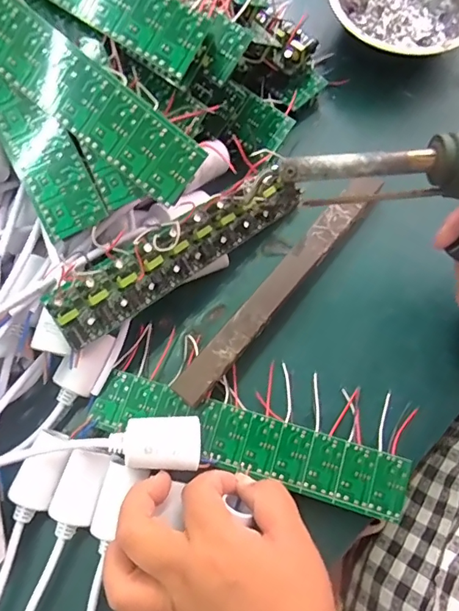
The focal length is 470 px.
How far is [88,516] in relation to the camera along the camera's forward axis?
282 millimetres

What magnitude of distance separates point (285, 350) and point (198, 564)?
0.15 meters

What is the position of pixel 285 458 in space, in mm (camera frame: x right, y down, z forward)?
(36, 97, 298)

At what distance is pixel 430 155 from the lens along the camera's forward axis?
0.827 ft

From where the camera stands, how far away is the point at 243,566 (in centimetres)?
23.1

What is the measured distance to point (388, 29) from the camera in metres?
0.39

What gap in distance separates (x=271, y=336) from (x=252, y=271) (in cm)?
5.5

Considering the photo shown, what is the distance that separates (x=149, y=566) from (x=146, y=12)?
11.68 inches

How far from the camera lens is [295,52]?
1.178 feet

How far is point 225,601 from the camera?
22.7cm

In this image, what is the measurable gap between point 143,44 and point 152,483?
247 millimetres

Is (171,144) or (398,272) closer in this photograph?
(171,144)

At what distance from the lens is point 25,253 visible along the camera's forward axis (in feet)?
0.98

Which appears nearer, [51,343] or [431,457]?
[51,343]

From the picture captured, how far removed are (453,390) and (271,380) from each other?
0.13m

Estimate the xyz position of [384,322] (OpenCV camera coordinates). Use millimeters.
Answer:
(112, 12, 337)

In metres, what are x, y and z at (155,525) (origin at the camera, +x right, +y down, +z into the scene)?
(-0.039, 0.117, 0.247)

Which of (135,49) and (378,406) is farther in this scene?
(378,406)

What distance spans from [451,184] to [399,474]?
0.18 m

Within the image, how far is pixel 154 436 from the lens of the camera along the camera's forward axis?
0.911 feet

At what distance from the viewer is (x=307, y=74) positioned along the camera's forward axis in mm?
388

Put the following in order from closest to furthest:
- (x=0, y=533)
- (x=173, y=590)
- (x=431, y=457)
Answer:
1. (x=173, y=590)
2. (x=0, y=533)
3. (x=431, y=457)

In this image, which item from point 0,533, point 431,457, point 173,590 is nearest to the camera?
point 173,590
